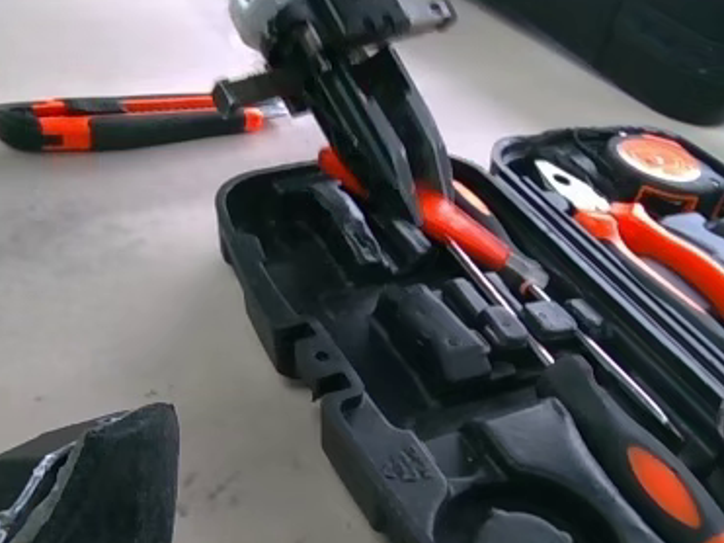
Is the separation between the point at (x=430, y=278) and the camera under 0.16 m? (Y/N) N.
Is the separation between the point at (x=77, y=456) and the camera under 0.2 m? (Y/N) Y.
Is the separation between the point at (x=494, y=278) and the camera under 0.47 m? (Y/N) Y.
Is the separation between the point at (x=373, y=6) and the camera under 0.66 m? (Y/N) Y.
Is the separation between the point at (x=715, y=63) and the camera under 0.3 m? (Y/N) N.
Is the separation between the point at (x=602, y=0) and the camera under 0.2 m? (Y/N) N.
